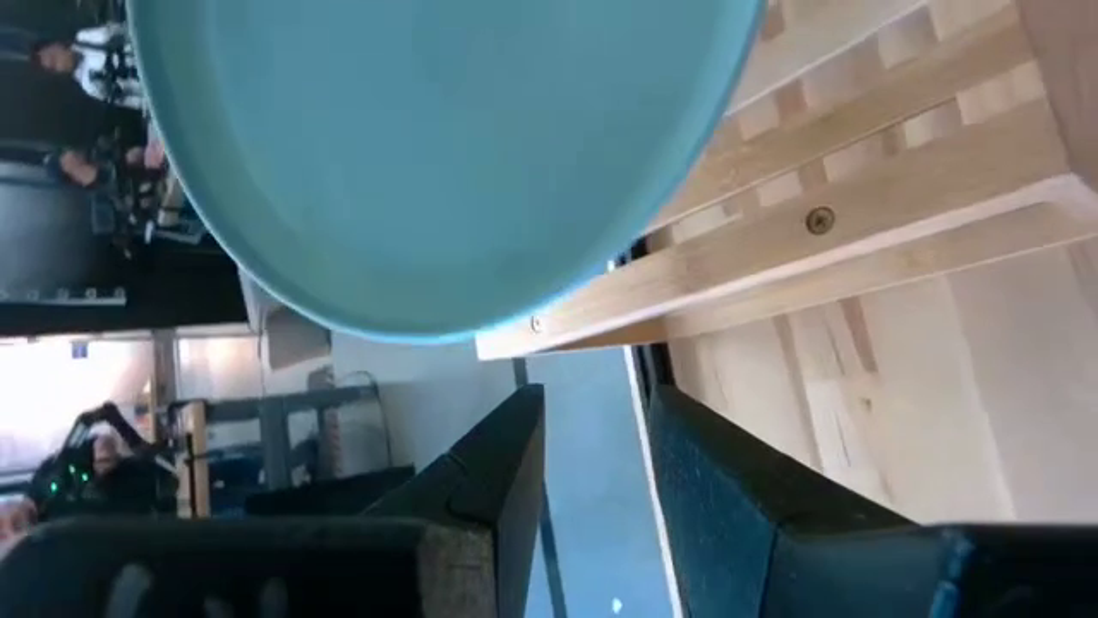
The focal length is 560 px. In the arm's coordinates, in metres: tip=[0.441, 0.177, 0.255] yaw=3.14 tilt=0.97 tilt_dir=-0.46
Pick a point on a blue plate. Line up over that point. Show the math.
Blue plate: at (433, 148)
Going straight down, the gripper lands at: (1005, 358)
Error right in the image ~ -0.062 m
Error up in the image ~ 0.067 m
Image right, in the arm's axes = (cos(yaw), sin(yaw)) = (cos(3.14), sin(3.14)) = (-1.000, 0.002)
Image up, in the arm's axes = (-sin(yaw), cos(yaw)) = (-0.002, -1.000)
Move = error right * image right + error up * image up = -0.062 * (-1.000, 0.002) + 0.067 * (-0.002, -1.000) = (0.062, -0.067) m
New position = tip + move = (0.441, 0.177) + (0.062, -0.067) = (0.503, 0.110) m
Length of the move = sqrt(0.062**2 + (-0.067)**2) = 0.091 m
Lined up already (within 0.02 m)? 0.091 >= 0.02, so no
